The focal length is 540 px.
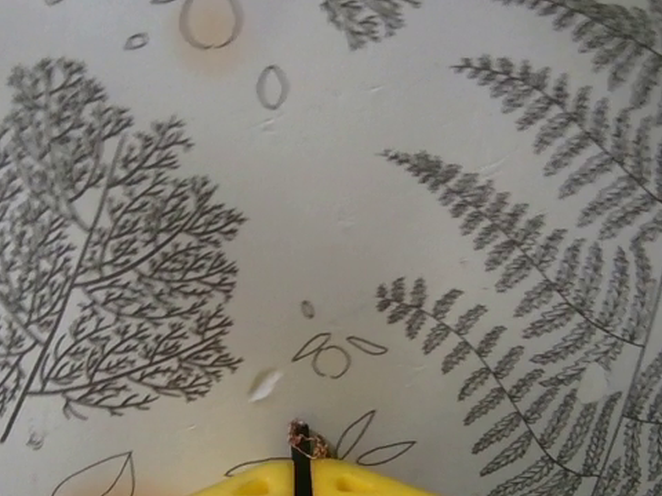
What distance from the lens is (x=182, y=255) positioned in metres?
0.085

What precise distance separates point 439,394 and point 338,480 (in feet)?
0.079

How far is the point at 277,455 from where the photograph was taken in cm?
9.0

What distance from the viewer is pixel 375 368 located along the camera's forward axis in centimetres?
9.1

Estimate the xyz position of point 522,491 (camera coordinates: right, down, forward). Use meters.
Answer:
(0.035, 0.044, 0.097)

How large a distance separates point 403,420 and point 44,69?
0.081 meters

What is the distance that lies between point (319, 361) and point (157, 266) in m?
0.031

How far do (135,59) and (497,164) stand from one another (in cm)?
6.0

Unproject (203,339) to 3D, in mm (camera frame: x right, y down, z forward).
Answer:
(-21, 15, 87)

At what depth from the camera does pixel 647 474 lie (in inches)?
3.94

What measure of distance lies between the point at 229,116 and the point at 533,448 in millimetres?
78

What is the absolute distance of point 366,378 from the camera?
91 millimetres

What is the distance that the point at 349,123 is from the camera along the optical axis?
0.087 metres

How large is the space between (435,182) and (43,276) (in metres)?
0.065

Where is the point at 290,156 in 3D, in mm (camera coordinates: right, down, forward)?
(-7, -15, 86)

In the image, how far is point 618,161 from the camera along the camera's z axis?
0.309 ft

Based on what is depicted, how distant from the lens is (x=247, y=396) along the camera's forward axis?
0.290 feet

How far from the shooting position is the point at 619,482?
9.9cm
